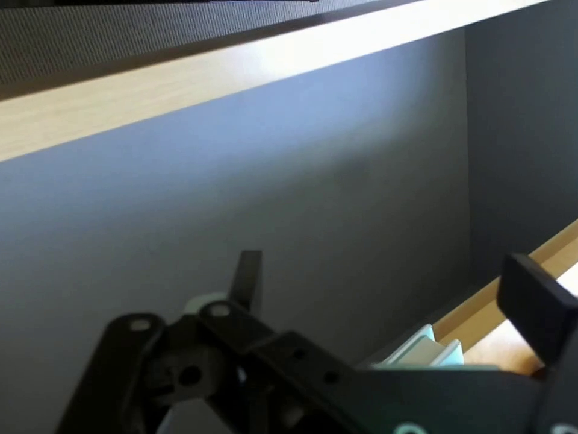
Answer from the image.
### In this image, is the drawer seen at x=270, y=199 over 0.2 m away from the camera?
Yep.

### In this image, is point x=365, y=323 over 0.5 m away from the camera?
Yep.

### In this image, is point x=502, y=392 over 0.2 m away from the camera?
Nope.

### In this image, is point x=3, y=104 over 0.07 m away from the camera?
Yep.

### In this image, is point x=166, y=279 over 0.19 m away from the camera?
Yep.

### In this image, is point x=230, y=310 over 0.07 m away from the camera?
Yep.

